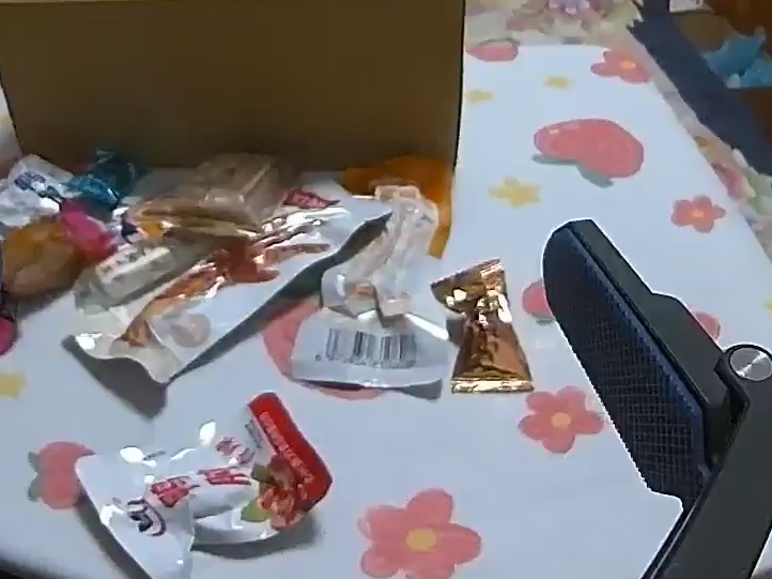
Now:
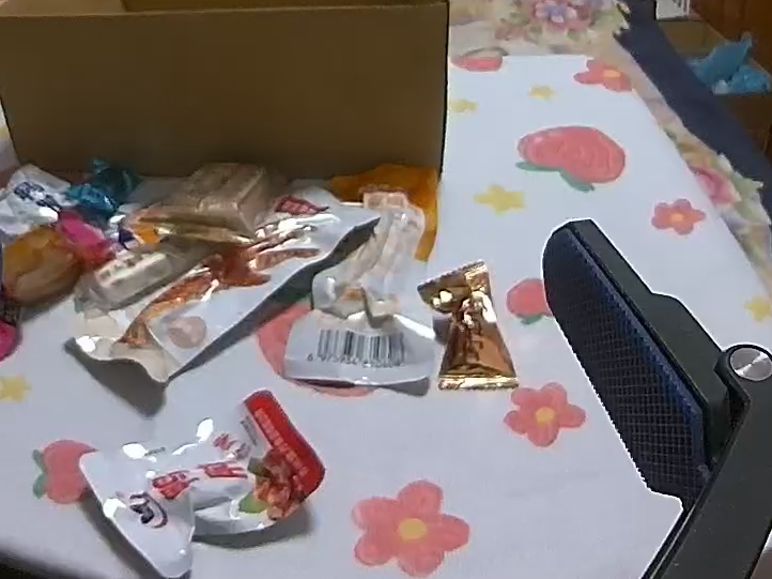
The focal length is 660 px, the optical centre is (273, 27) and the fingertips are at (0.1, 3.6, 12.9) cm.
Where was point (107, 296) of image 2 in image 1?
[108, 292]
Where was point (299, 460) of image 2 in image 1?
[305, 467]
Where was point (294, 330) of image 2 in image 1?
[302, 329]
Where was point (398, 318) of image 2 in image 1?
[410, 317]
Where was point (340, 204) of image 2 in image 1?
[350, 198]
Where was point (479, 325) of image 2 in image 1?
[494, 325]
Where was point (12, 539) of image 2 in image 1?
[7, 545]
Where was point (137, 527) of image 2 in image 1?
[134, 535]
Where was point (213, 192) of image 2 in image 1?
[219, 184]
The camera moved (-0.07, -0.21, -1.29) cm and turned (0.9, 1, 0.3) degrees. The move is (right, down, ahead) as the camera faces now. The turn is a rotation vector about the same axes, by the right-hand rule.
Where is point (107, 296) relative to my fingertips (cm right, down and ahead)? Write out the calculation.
Same point in image 1: (108, 292)
Lens distortion: too large to triangulate
Depth by eye: about 31.2 cm
Right of the camera: about -8.5 cm
Down from the camera: about 13.9 cm
Offset = (right, down, depth) - fingertips = (-8.5, 13.9, 31.2) - (0.1, 3.6, 12.9) = (-8.6, 10.3, 18.3) cm
Between the fingers? no
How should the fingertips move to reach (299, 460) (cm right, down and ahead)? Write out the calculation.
Same point in image 1: (305, 467)
Lens distortion: significant, but it mostly cancels in the depth
Without the rotation = (305, 467) rotated by (-0.9, -1, -0.3) degrees = (296, 482)
Shift in y = 482 - 460 = 22 px
Pixels from centre = 482 - 27 = 455 px
Depth = (focal length * move down - pixels from centre * move ahead) / shift = (660 * (-0.21) - 455 * (-1.29)) / 22 = (-138.6 - (-586.95)) / 22 = 448.35 / 22 = 20.4 cm
Right of the camera: about 1.0 cm
Down from the camera: about 15.9 cm
Offset = (right, down, depth) - fingertips = (1.0, 15.9, 20.4) - (0.1, 3.6, 12.9) = (0.9, 12.3, 7.5) cm
Between the fingers? no
